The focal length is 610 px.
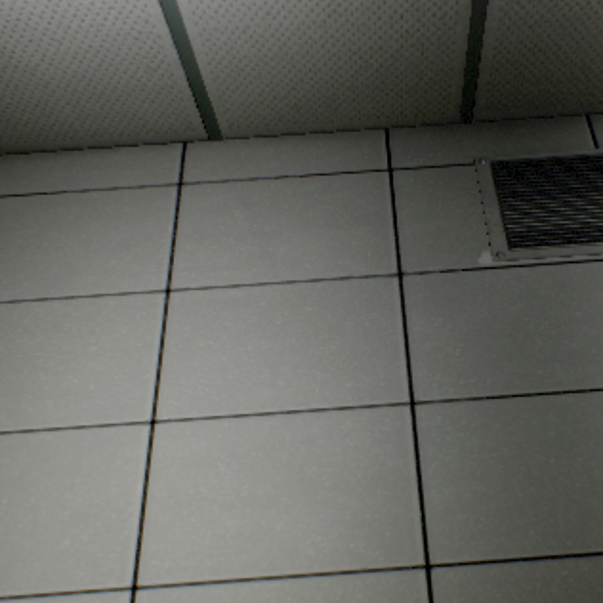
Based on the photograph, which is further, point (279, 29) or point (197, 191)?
point (197, 191)

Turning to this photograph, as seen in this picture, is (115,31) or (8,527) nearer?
(8,527)

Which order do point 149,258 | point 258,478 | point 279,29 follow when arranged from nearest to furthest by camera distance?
1. point 258,478
2. point 279,29
3. point 149,258

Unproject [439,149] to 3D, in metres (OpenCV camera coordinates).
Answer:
(0.56, -0.59, 2.41)

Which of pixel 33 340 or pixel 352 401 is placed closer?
pixel 352 401

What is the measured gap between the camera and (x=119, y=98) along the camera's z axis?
2.41 meters

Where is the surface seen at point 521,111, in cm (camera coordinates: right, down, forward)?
(88, -75, 239)

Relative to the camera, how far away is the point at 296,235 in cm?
228

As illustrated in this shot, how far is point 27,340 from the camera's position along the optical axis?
7.22ft

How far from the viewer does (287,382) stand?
1.97 m

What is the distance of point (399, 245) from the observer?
86.4 inches

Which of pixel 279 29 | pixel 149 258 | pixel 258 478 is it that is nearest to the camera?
pixel 258 478

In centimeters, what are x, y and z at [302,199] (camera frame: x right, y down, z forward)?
(2, -38, 237)

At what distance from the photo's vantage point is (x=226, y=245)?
2.30m

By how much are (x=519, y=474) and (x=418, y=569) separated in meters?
0.41

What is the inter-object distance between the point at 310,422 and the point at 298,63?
127 centimetres

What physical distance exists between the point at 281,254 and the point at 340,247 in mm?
214

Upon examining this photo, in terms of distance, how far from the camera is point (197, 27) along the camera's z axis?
84.8 inches

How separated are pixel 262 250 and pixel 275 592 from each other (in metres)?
1.16

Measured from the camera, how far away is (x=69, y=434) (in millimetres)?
1992

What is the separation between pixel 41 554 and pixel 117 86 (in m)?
1.59

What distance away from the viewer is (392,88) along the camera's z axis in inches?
91.5

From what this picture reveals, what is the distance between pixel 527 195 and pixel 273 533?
1.49 m
